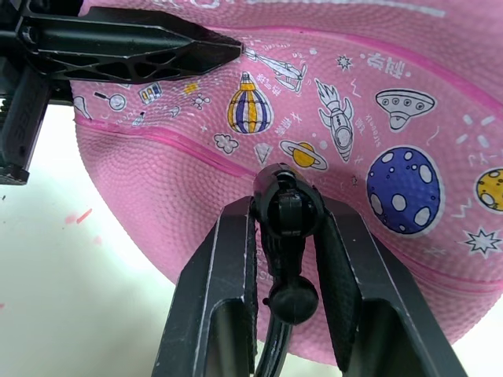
Q1. In screen terms, is the pink pouch up or down from the blue planet sticker?
A1. up

Q2. Should the pink pouch go left or right if it is to be horizontally centred in this photo?
A2. left

Q3. Is the blue planet sticker too wide to fit in a gripper that opens to 10 mm? True or false?
A3. True.

Q4. To be horizontally centred in the wrist-camera photo, does the blue planet sticker need to move right or left?
A4. left

